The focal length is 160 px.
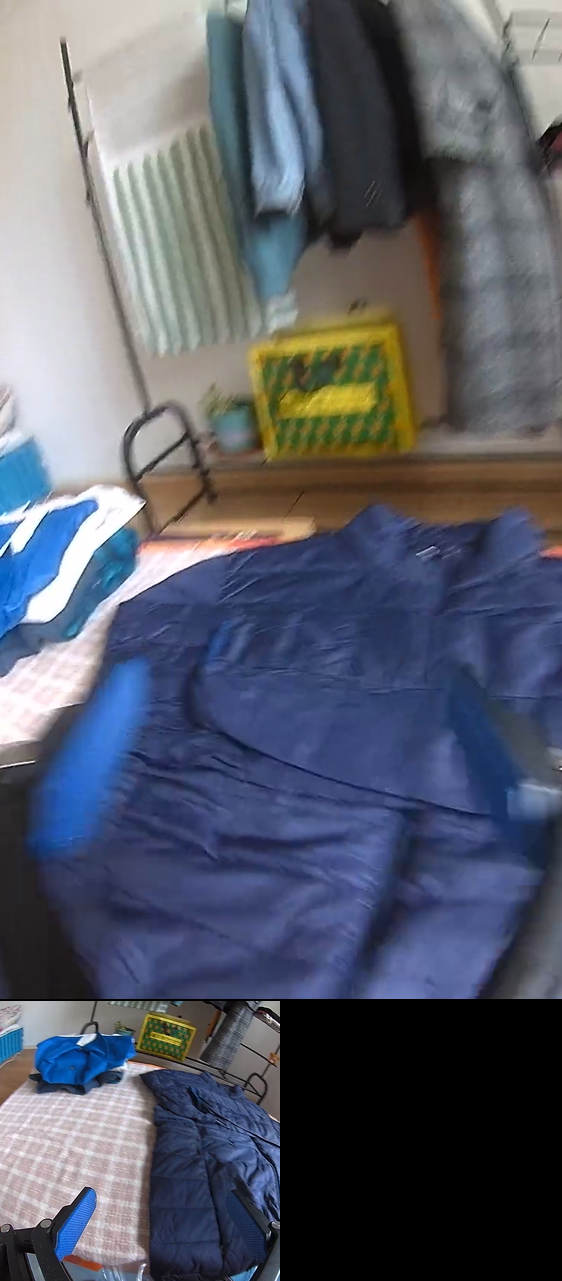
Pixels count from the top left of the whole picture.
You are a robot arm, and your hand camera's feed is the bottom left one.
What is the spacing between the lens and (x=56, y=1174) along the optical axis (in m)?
0.257

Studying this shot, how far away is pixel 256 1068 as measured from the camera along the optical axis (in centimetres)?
129.3

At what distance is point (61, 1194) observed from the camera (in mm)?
237

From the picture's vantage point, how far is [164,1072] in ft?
1.779

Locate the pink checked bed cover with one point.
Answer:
(61, 1146)

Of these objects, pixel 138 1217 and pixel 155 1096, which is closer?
pixel 138 1217

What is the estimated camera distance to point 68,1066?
389 mm

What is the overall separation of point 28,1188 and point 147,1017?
1.094 meters

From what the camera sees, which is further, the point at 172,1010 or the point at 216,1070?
the point at 216,1070

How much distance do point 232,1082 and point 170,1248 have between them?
1246 millimetres

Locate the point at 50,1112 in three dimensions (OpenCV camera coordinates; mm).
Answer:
(-224, -71, 362)

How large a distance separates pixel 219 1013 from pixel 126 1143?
104.1 centimetres

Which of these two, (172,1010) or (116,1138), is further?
(172,1010)

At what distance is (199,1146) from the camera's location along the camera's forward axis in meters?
0.333

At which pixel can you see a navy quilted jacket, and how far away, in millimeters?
[215, 1157], 317 millimeters

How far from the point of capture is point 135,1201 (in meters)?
0.246

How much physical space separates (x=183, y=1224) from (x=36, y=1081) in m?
0.581

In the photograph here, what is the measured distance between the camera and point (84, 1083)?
0.393 m

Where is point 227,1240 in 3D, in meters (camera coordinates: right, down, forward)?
(0.132, 0.158, 0.197)
